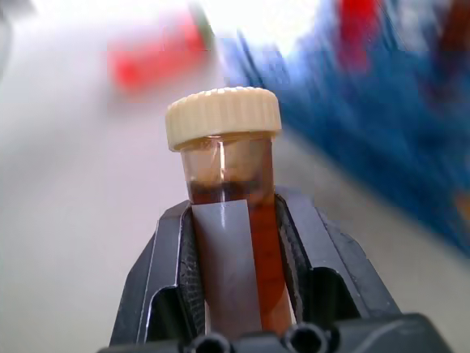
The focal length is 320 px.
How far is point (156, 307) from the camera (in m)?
0.06
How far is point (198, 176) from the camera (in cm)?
8.5
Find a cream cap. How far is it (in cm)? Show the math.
Location: (216, 112)
Endpoints: (166, 124), (278, 106)
Apparent size = √((278 − 166)² + (124 − 106)²) = 113 px
Real size ≈ 3.0 cm
Depth = focal length × real size ÷ apparent size = 320 × 3.0 ÷ 113 = 8.5 cm
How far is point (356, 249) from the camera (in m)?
0.07
